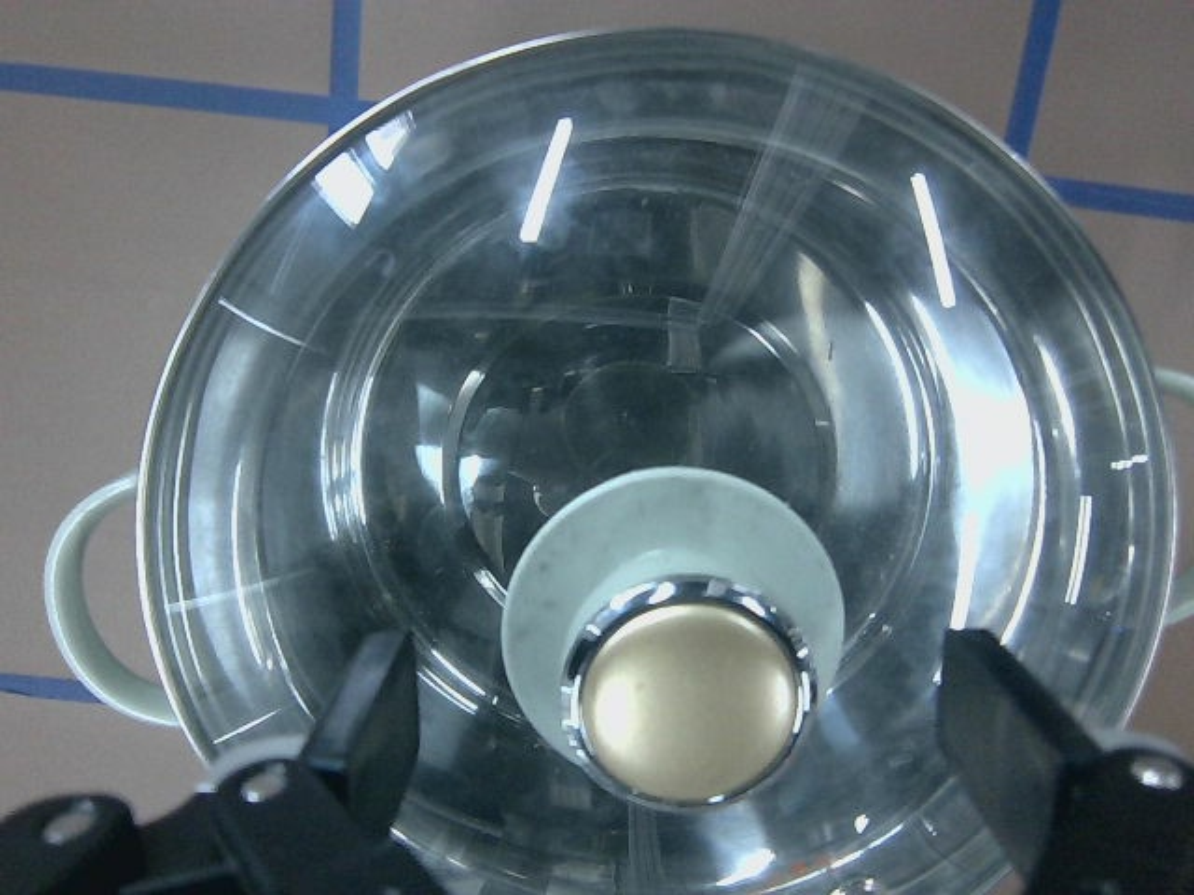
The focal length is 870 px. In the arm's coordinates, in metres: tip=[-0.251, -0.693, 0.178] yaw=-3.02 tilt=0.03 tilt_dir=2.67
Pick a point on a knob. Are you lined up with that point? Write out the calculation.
Knob: pixel (693, 694)
Spot straight below the gripper: (675, 656)
Gap right in the image ≈ 0.002 m
Gap up in the image ≈ 0.000 m
Image right, in the arm's axes = (cos(yaw), sin(yaw)) = (cos(-3.02), sin(-3.02)) = (-0.993, -0.121)
Image up, in the arm's axes = (-sin(yaw), cos(yaw)) = (0.121, -0.993)
Move = gap right × image right + gap up × image up = 0.002 × (-0.993, -0.121) + 0.000 × (0.121, -0.993) = (-0.002, 0.000) m
New position = tip + move = (-0.251, -0.693) + (-0.002, 0.000) = (-0.253, -0.693) m
Length of the move = √((-0.002)² + 0.000²) = 0.002 m
Lined up (within 0.02 m)? 0.002 < 0.02, so yes
